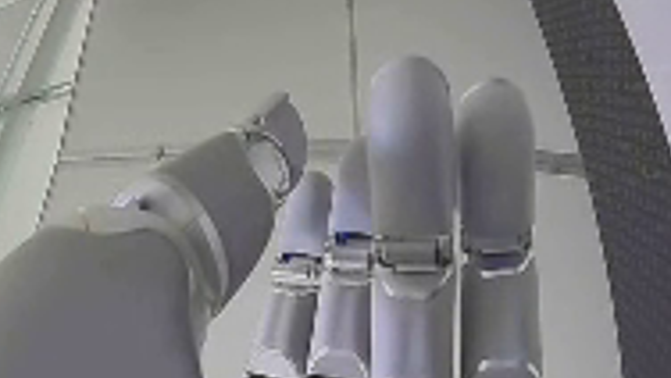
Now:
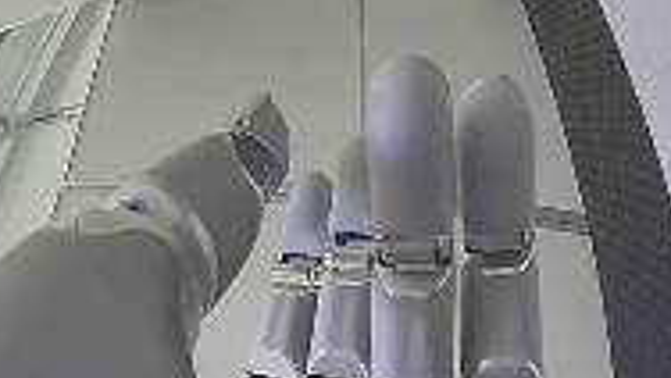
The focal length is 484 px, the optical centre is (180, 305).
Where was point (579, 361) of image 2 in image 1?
[579, 300]
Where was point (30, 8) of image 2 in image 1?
out of view
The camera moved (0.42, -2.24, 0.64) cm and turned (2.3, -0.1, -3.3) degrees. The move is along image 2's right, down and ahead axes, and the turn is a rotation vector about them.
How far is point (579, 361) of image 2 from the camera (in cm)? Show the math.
Match in image 1: (579, 300)
Lens distortion: too large to triangulate
Depth ≈ 81.6 cm
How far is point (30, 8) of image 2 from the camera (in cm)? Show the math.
Match in image 1: out of view, so can't triangulate
Depth ≈ 139.0 cm
